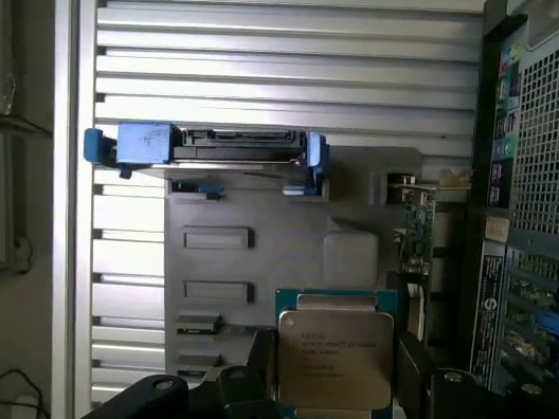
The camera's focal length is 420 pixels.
Q: How far is pixel [346, 145] from me, looking through this camera in mm?
A: 352 mm
Q: Guess how far pixel [358, 386] is from the lens. Give it in mm.
A: 134 mm
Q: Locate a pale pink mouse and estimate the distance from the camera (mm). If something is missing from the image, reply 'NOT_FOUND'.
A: NOT_FOUND
